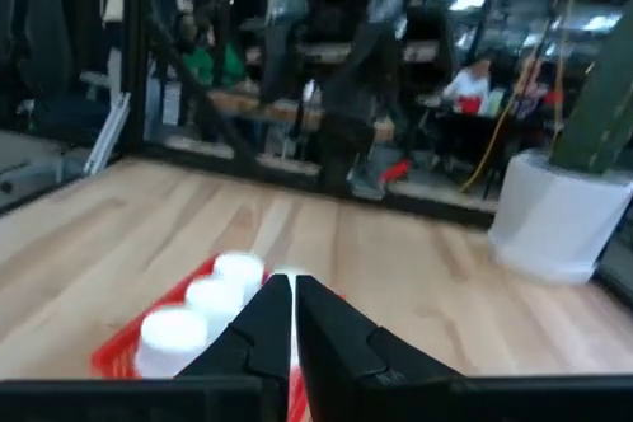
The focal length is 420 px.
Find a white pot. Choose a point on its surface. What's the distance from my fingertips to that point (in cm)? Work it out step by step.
Where the fingertips would meet: at (303, 296), depth ~ 10.9 cm
White pot: at (562, 207), depth ~ 48.9 cm
Ahead = object depth - fingertip depth = 48.9 - 10.9 = 38.0 cm
Right of the fingertips ~ 34.7 cm
Down from the fingertips ~ -4.0 cm
Distance = sqrt(ahead**2 + right**2 + down**2) = sqrt(38.0**2 + 34.7**2 + (-4.0)**2) = 51.6 cm
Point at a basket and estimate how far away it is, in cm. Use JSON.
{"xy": [113, 357], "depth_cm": 22.5}
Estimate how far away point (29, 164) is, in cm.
294.2
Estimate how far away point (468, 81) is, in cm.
348.3
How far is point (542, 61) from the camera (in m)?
3.402
